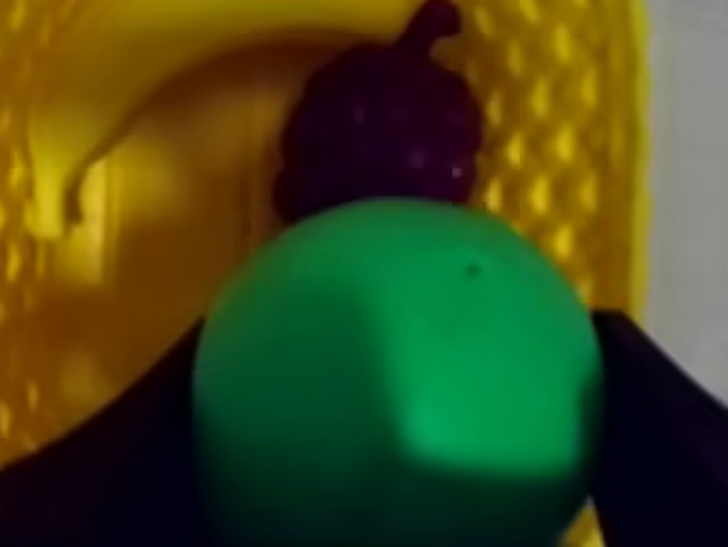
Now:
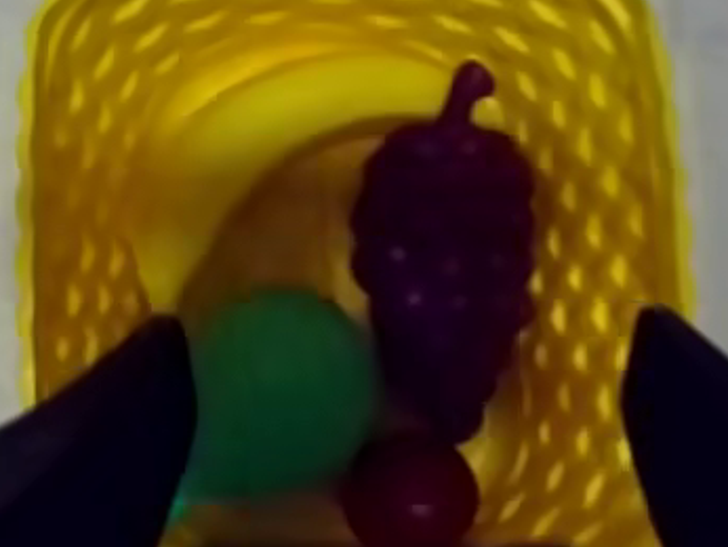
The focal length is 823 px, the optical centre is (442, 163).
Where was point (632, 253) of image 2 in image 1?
[580, 225]
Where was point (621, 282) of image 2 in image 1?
[565, 255]
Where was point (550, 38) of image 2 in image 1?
out of view
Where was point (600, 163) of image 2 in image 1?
[556, 120]
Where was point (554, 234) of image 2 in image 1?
[495, 188]
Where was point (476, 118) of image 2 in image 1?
[433, 57]
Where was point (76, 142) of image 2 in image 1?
out of view
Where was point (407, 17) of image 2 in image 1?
out of view
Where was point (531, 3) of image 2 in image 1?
out of view
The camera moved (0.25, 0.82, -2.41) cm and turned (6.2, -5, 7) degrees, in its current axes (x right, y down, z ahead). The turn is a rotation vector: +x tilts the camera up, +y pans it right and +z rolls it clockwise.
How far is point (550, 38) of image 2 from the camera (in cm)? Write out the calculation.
In image 1: out of view, so can't triangulate
Estimated depth ~ 27.2 cm
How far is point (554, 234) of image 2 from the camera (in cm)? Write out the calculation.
In image 1: (495, 188)
Lens distortion: small
Without the rotation = (495, 188) rotated by (-6.2, 5, -7) degrees = (577, 267)
Parallax in y = 267 - 234 = 33 px
Pixels from centre = 267 - 163 = 104 px
Depth = (focal length * move down - pixels from centre * move ahead) / parallax = (823 * 0.82 - 104 * (-2.41)) / 33 = (674.86 - (-250.64)) / 33 = 925.5 / 33 = 28.0 cm
